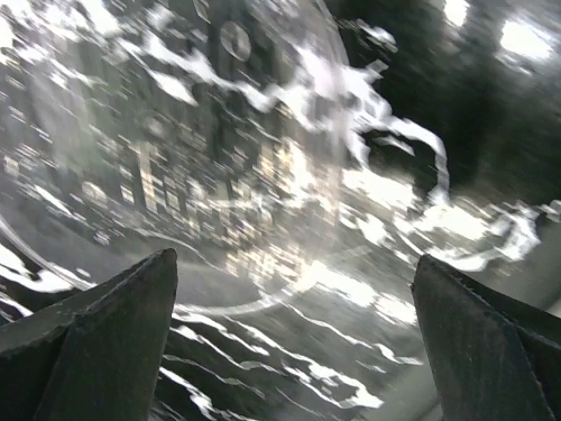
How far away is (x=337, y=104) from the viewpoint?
5.70 inches

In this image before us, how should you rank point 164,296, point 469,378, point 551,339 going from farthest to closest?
point 164,296
point 469,378
point 551,339

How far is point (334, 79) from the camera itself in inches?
5.53

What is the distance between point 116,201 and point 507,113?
15.2 centimetres

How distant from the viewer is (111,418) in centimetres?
10.1

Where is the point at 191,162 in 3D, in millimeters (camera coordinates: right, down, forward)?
(-34, -18, 169)

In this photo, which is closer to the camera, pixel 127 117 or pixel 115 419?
pixel 115 419

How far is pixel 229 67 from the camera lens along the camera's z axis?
14.6cm

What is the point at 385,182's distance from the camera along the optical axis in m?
0.156

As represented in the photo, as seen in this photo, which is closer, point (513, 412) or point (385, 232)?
point (513, 412)

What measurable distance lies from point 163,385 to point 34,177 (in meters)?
0.135

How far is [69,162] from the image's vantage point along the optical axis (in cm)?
18.2

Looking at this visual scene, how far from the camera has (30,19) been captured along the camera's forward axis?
153mm

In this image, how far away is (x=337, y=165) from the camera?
156 mm

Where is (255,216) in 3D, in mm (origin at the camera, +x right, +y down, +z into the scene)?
(-10, 2, 176)

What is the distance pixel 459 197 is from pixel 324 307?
0.251 ft

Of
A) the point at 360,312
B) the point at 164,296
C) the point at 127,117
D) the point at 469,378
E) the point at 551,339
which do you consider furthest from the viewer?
the point at 360,312

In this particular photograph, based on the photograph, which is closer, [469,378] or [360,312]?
[469,378]

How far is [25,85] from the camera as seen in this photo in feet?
0.549

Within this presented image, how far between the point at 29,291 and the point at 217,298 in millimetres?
106

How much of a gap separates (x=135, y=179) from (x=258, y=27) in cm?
8.0

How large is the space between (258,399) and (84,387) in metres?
0.168

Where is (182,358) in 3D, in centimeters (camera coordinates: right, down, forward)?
(-5.2, 7.9, 23.5)
